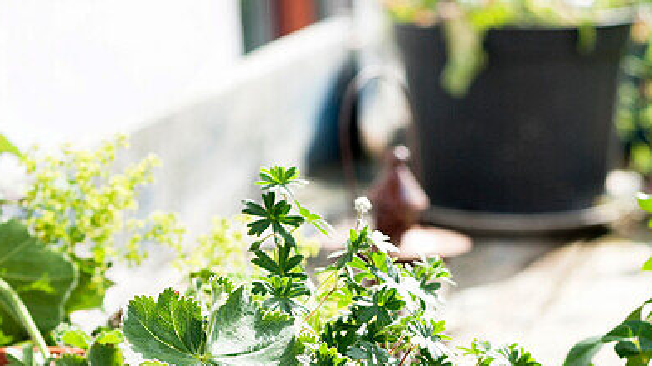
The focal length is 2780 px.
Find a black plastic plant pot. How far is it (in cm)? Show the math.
Location: (516, 118)
Edge pixels: (417, 139), (616, 96)
Apparent size = √((616 − 417)² + (139 − 96)²) = 204 px
True size ≈ 19.0 cm
Depth = focal length × true size / apparent size = 2780 × 19.0 / 204 = 258.9 cm
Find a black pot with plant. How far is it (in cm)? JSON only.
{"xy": [510, 63], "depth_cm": 254.6}
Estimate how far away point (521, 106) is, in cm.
257.7
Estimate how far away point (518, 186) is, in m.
2.61
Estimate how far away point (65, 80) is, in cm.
256.3
